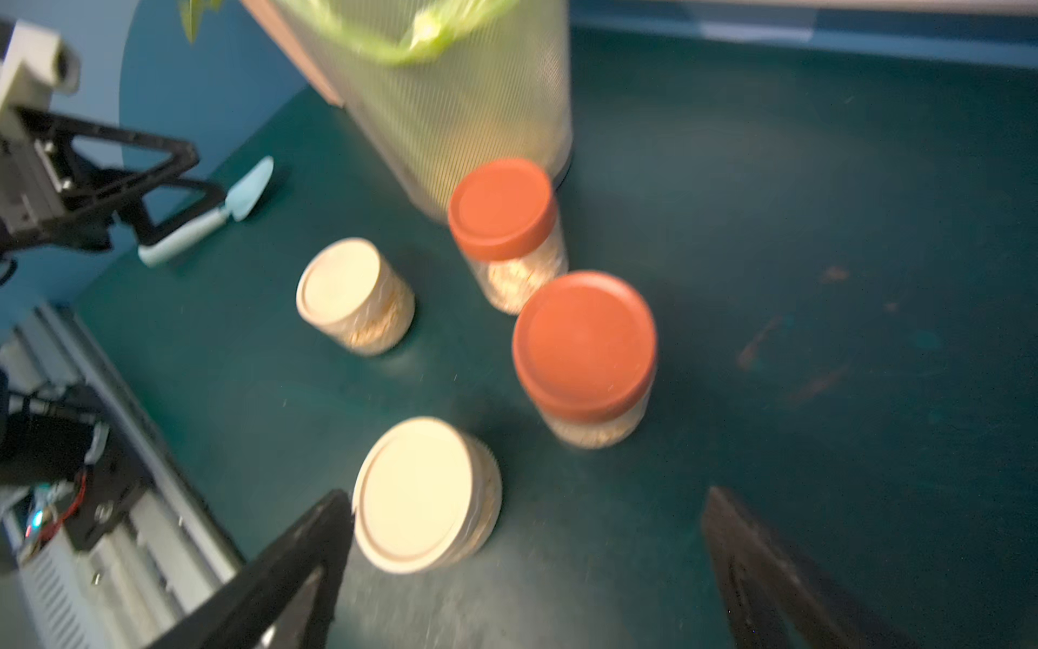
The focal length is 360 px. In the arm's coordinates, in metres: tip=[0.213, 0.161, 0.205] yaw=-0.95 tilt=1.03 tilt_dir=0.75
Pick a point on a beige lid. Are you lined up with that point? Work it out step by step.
Beige lid: pixel (412, 492)
Where the gripper would land if lowered vertically: (577, 532)
Gap right in the picture ≈ -0.095 m
Gap up in the picture ≈ 0.017 m
Picture right, in the arm's axes = (cos(yaw), sin(yaw)) = (cos(-0.95), sin(-0.95)) = (0.582, -0.813)
Picture up, in the arm's axes = (-sin(yaw), cos(yaw)) = (0.813, 0.582)
Move = gap right × picture right + gap up × picture up = -0.095 × (0.582, -0.813) + 0.017 × (0.813, 0.582) = (-0.041, 0.087) m
New position = tip + move = (0.213, 0.161) + (-0.041, 0.087) = (0.172, 0.248) m
Distance to move = √((-0.041)² + 0.087²) = 0.096 m
Lined up (within 0.02 m)? 0.096 ≥ 0.02, so no
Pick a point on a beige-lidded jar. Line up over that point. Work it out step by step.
Beige-lidded jar: pixel (354, 298)
Where the gripper would land if lowered vertically: (577, 532)
Gap right in the picture ≈ -0.173 m
Gap up in the picture ≈ 0.158 m
Picture right, in the arm's axes = (cos(yaw), sin(yaw)) = (cos(-0.95), sin(-0.95)) = (0.582, -0.813)
Picture up, in the arm's axes = (-sin(yaw), cos(yaw)) = (0.813, 0.582)
Move = gap right × picture right + gap up × picture up = -0.173 × (0.582, -0.813) + 0.158 × (0.813, 0.582) = (0.028, 0.233) m
New position = tip + move = (0.213, 0.161) + (0.028, 0.233) = (0.241, 0.394) m
Distance to move = √(0.028² + 0.233²) = 0.235 m
Lined up already (within 0.02 m)? 0.235 ≥ 0.02, so no
